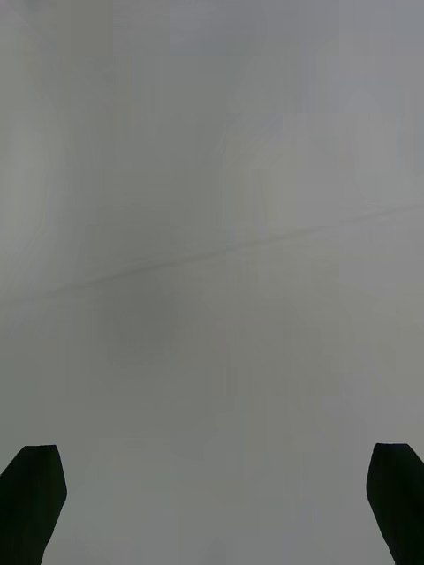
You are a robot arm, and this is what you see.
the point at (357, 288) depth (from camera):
29 centimetres.
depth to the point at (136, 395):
29 centimetres.
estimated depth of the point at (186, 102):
38 centimetres.
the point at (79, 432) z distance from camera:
28 centimetres.
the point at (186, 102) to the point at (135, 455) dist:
36 centimetres.
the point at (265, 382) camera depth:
27 centimetres.
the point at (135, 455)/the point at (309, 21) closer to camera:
The point at (135, 455).
